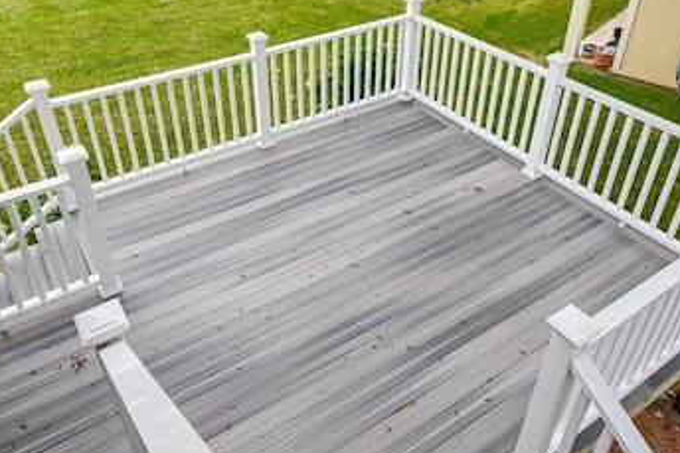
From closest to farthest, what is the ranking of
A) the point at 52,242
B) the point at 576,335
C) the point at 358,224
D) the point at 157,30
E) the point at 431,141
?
the point at 576,335
the point at 52,242
the point at 358,224
the point at 431,141
the point at 157,30

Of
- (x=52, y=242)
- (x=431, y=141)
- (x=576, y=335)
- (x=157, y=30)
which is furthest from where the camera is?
(x=157, y=30)

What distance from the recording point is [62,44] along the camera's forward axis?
8995 millimetres

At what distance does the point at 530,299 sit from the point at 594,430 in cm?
97

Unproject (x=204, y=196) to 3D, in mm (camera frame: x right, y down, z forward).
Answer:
(-1139, -267, 4761)

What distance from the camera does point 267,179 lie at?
4.98 meters

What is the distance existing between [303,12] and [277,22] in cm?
71

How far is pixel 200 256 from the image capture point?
4210 mm

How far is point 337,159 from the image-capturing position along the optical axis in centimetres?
522

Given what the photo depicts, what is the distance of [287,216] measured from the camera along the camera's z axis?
4.58 meters

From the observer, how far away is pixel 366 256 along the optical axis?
4.24 m

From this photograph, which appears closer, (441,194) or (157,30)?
(441,194)

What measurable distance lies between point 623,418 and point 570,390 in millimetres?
308

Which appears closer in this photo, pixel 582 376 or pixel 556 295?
pixel 582 376

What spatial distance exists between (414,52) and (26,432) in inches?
182

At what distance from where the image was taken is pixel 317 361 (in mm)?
3535

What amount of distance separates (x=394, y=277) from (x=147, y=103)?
512 centimetres

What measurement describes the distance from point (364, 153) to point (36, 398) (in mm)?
3239

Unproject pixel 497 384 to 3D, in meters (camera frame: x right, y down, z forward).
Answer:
(0.90, 0.88, 3.42)

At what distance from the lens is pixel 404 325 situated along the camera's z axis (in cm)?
375

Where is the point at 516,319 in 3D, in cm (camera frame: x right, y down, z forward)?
(114, 58, 380)

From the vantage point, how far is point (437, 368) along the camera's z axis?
138 inches

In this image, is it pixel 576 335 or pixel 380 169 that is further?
pixel 380 169
